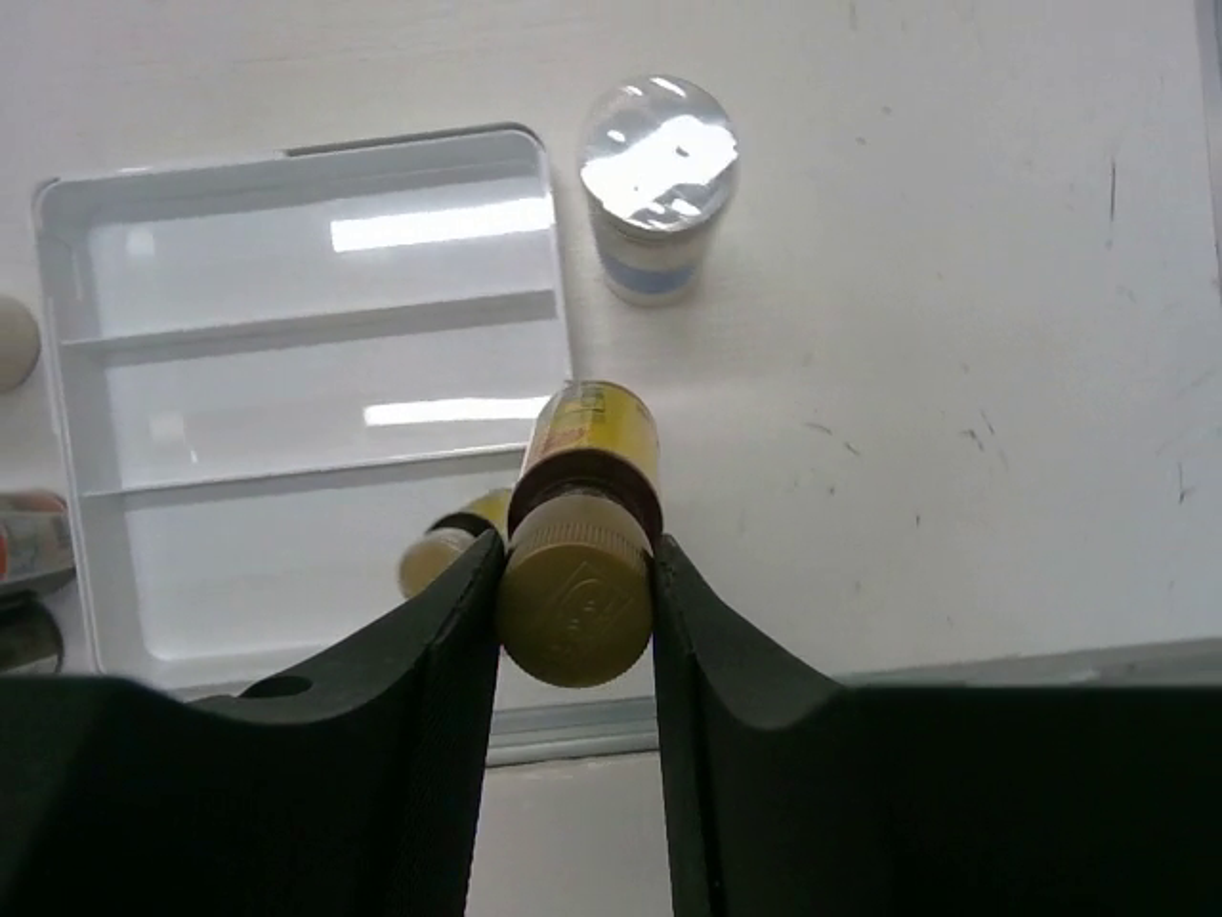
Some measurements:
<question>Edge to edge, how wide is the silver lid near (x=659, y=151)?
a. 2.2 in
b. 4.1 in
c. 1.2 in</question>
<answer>a.</answer>
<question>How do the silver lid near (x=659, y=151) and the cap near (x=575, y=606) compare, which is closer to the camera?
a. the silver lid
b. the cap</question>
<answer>b.</answer>
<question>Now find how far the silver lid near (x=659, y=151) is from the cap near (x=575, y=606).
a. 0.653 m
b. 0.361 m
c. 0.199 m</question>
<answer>c.</answer>
